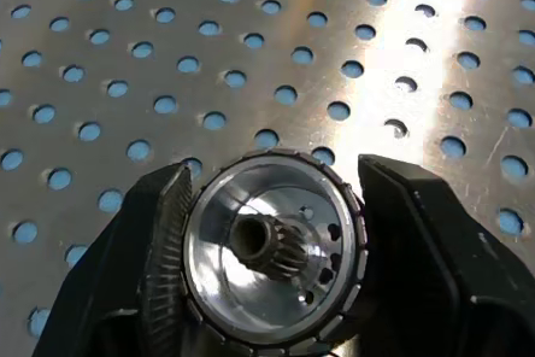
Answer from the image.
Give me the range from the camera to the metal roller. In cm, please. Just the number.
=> 8.8
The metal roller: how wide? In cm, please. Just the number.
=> 3.5
